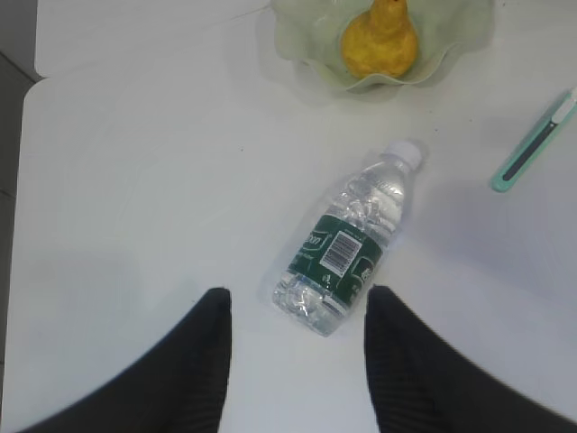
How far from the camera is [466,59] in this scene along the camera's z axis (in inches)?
17.99

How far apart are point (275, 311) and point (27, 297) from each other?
261 mm

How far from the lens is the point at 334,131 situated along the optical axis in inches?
17.95

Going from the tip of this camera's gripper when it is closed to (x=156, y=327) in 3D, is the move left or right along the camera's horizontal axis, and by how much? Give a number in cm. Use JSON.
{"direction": "left", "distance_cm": 12.5}

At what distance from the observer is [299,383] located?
0.367 m

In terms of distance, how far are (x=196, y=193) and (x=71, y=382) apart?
0.682 ft

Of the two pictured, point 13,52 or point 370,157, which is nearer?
point 370,157

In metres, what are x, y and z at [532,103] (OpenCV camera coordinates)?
(0.229, -0.093, 0.422)

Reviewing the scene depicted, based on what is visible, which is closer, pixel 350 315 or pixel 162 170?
pixel 350 315

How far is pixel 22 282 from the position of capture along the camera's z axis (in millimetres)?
463

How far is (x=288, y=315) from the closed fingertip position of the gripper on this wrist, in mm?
279

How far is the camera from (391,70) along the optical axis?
0.431 metres

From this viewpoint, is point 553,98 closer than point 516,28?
Yes

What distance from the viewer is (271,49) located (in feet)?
1.698

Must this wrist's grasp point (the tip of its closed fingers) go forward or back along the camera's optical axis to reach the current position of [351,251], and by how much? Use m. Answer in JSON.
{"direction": "forward", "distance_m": 0.223}

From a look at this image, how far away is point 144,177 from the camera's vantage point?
1.585ft

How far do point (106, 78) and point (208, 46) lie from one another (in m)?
0.134

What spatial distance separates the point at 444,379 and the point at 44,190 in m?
0.526

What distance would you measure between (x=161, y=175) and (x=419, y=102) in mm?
280

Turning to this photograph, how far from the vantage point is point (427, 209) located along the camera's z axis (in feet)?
1.320

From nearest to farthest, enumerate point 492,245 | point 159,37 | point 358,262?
point 358,262, point 492,245, point 159,37

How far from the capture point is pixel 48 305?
1.464 ft

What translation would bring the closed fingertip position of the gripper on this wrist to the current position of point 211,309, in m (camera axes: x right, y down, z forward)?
(-0.020, -0.007, -0.018)

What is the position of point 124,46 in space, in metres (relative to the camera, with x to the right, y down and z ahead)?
(-0.210, -0.198, 0.570)

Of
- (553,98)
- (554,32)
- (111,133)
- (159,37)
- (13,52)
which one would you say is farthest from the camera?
(13,52)

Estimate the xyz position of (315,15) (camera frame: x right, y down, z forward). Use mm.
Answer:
(30, -209, 500)

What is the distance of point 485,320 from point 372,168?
0.500 ft
